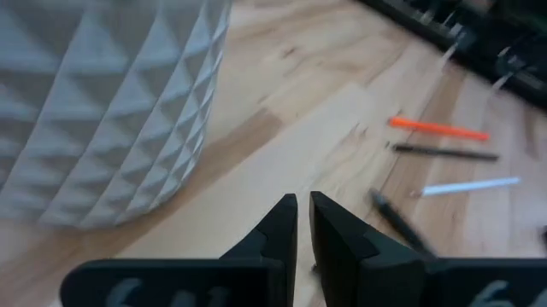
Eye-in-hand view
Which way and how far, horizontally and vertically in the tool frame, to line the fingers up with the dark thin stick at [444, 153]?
In the gripper frame, pointing the fingers straight at the dark thin stick at [444, 153] calls for a shift of 7.0 inches to the right and 1.9 inches down.

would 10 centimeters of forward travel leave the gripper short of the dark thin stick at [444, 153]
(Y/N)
Y

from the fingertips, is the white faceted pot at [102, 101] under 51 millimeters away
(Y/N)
N

